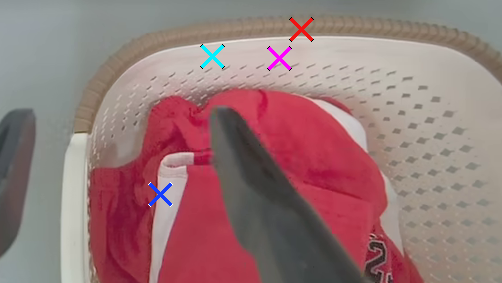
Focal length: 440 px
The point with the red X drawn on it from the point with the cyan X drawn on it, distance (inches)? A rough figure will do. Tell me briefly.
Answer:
Around 2 inches.
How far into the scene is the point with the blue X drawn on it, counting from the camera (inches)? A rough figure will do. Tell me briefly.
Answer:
I'd say 11 inches.
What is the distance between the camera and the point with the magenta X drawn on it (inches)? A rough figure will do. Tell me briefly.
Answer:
The depth is 11 inches.
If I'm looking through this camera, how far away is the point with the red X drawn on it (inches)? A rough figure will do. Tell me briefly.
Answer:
About 10 inches.
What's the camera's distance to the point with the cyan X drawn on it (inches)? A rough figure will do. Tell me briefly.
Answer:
Its depth is about 10 inches.
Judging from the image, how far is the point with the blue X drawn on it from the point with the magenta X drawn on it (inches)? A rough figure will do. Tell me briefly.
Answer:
My estimate is 5 inches.
